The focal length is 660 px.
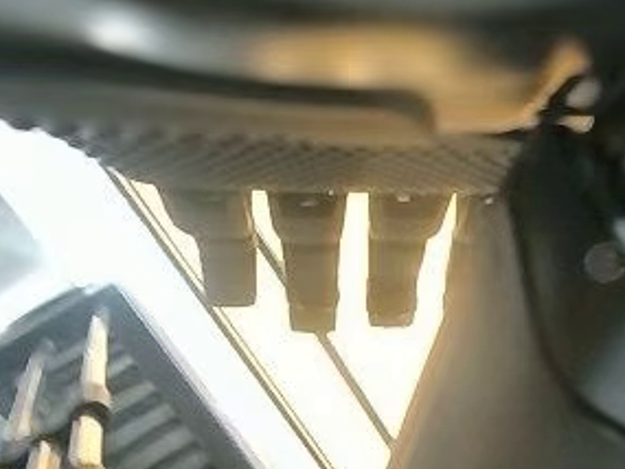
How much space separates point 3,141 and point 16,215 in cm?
3.7

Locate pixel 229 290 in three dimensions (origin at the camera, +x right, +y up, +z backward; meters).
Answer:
(-0.017, -0.012, -0.135)

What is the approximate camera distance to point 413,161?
0.076 metres

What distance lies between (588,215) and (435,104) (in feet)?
0.065

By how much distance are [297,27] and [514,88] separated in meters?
0.019

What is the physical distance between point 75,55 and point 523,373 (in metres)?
0.045

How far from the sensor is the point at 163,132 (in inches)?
2.89

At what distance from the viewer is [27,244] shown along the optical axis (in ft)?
1.238

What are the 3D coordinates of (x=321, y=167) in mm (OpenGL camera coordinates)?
(1, 7, -78)

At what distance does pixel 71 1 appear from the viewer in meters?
0.057

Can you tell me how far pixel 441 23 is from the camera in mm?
55

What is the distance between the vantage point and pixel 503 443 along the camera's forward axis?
0.055 meters

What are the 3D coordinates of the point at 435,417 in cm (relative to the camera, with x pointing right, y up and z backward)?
(1.2, -1.7, -6.1)

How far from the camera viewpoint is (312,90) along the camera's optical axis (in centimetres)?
6.2

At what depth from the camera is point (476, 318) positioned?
56 mm

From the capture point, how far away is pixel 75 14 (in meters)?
0.058
